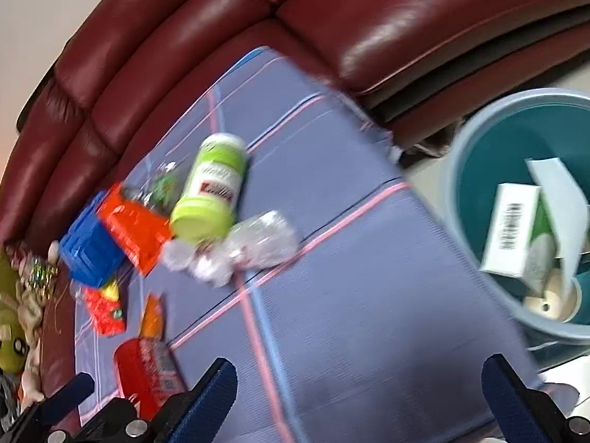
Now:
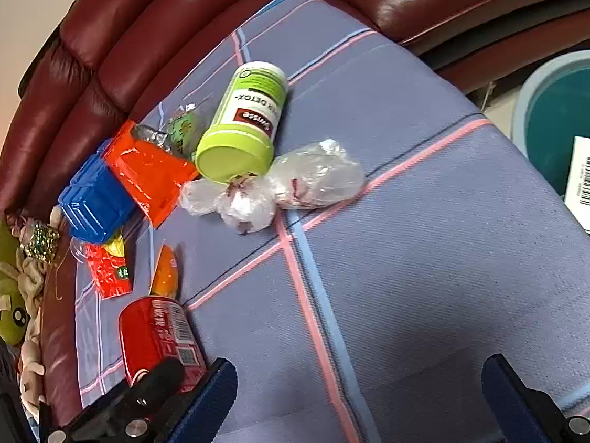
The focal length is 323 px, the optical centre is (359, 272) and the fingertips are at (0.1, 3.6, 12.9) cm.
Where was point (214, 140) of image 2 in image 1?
[183, 211]
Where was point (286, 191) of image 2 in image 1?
[239, 255]
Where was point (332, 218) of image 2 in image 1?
[277, 276]
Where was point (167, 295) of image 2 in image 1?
[153, 336]
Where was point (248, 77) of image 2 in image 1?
[211, 150]
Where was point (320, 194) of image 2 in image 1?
[263, 259]
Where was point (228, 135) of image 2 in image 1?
[193, 207]
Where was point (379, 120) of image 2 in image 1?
[317, 188]
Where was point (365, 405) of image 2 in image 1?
[302, 427]
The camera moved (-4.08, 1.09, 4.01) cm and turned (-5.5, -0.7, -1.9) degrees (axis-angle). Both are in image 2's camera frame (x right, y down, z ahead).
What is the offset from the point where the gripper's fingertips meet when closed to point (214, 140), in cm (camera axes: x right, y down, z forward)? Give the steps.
Same point in image 1: (183, 211)
Lens distortion: too large to triangulate
Depth by eye ≈ 18.7 cm
Right of the camera ≈ -9.7 cm
Down from the camera ≈ -8.8 cm
Offset = (right, down, depth) - fingertips = (-9.7, -8.8, 18.7) - (0.1, 3.6, 12.9) = (-9.8, -12.4, 5.8) cm
Between the fingers? no
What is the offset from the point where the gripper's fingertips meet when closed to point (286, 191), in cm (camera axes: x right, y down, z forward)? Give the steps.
Same point in image 1: (239, 255)
Lens distortion: too large to triangulate
Depth by eye ≈ 17.6 cm
Right of the camera ≈ -4.2 cm
Down from the camera ≈ -4.6 cm
Offset = (right, down, depth) - fingertips = (-4.2, -4.6, 17.6) - (0.1, 3.6, 12.9) = (-4.3, -8.2, 4.7) cm
Between the fingers? no
